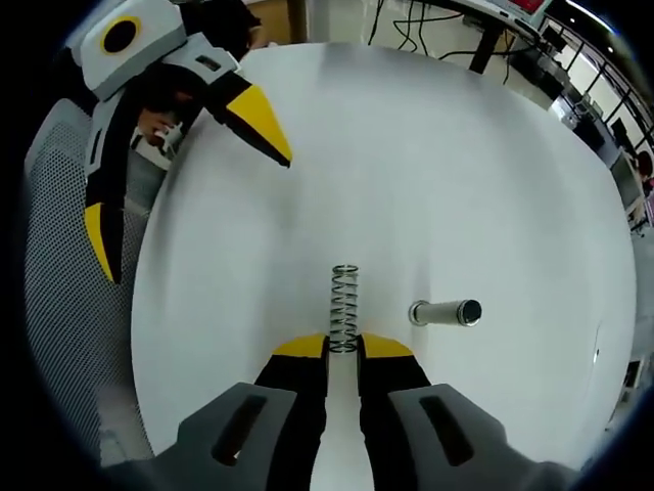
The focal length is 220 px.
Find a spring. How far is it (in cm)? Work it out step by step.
Position in the image: (343, 273)
Edge pixels: (331, 308), (356, 309)
Span in the image = √((356 − 331)² + (309 − 308)²) = 25 px
Actual span ≈ 1.4 cm
Depth = focal length × actual span / span in the image = 220 × 1.4 / 25 = 12.3 cm
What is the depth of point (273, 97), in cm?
19.0
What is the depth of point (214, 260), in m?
0.134
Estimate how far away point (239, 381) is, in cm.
10.8
